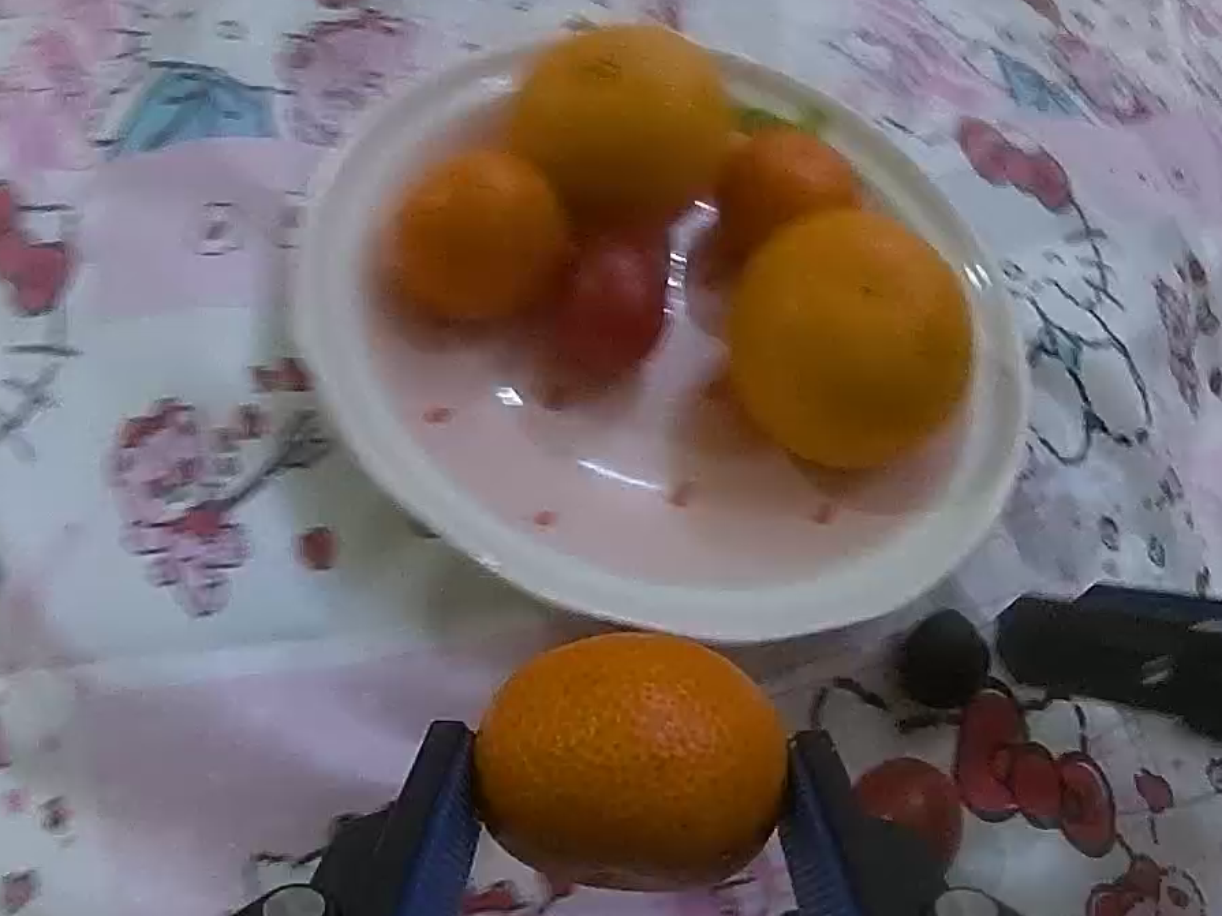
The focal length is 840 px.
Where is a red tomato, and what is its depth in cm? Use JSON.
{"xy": [609, 316], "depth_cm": 19.9}
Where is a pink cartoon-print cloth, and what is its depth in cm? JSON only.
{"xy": [48, 624], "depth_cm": 14.7}
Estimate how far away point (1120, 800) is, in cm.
19.6
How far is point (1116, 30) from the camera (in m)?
0.315
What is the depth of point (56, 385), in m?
0.165
